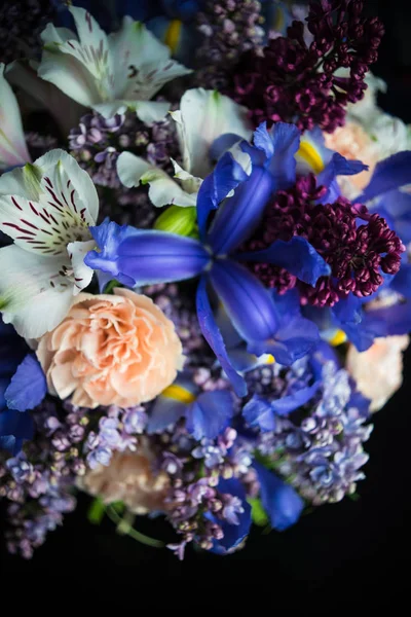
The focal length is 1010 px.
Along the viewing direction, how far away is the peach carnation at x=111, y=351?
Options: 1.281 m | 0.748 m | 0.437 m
0.437 m
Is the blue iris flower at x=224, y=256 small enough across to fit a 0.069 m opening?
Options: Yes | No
No
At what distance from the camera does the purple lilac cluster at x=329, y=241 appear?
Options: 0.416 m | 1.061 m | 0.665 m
0.416 m
